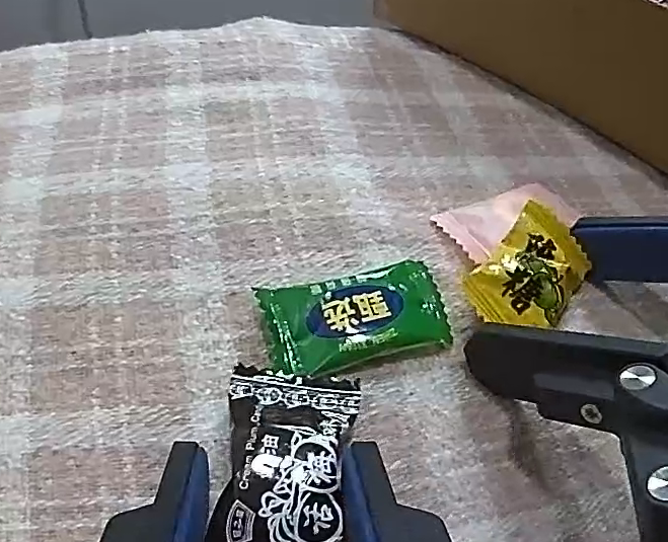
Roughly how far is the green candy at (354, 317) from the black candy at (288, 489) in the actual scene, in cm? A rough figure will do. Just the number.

5

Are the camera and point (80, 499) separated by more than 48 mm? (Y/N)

Y

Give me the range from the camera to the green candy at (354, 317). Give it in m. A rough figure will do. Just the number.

0.15

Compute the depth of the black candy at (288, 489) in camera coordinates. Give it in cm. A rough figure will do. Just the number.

12

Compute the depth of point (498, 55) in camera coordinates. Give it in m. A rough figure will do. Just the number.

0.23

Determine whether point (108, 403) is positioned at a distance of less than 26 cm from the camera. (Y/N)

Y

